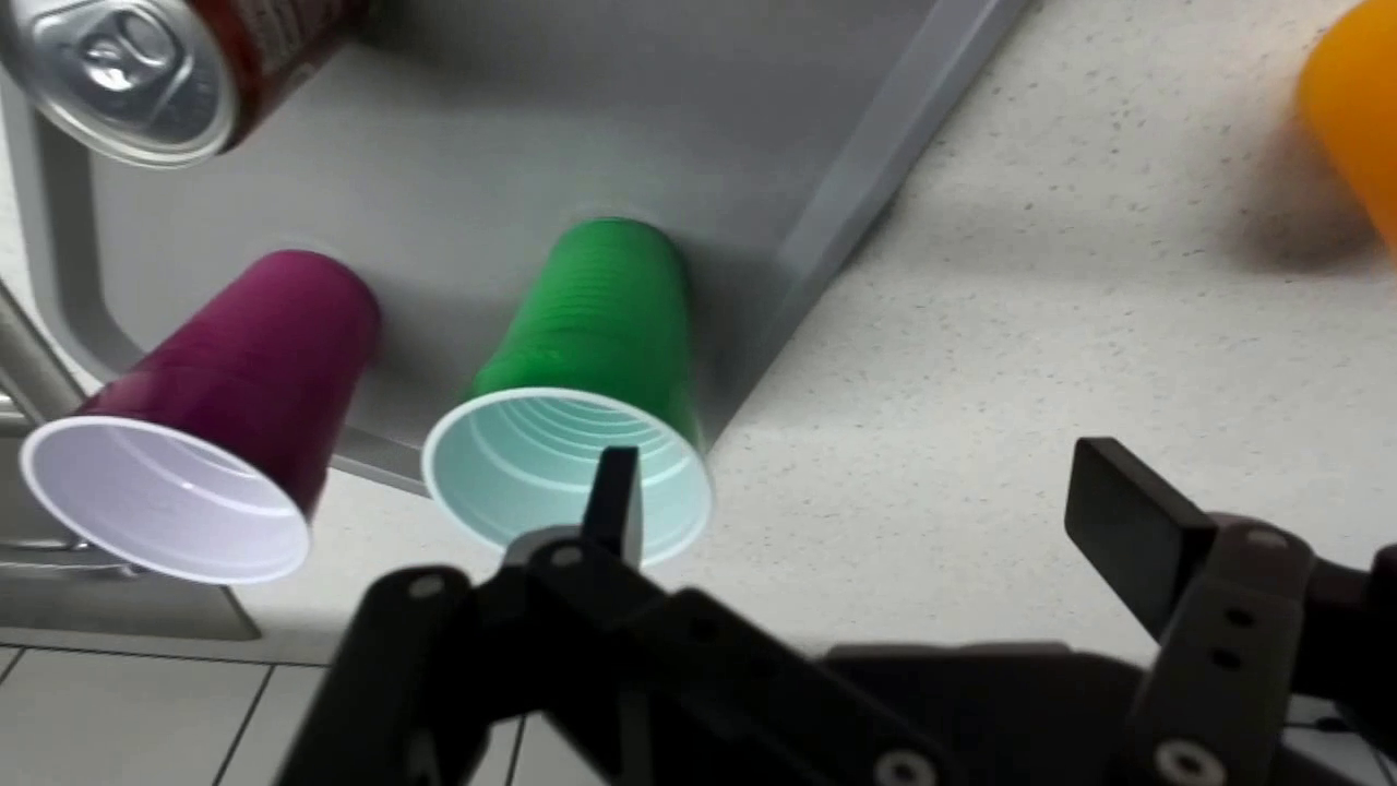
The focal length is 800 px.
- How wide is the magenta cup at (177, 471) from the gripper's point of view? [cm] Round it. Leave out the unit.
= 9
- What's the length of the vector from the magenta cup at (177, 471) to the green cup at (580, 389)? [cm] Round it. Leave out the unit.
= 20
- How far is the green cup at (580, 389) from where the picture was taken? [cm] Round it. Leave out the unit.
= 23
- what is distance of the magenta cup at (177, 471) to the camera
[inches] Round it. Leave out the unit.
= 13
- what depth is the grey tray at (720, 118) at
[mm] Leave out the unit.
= 291
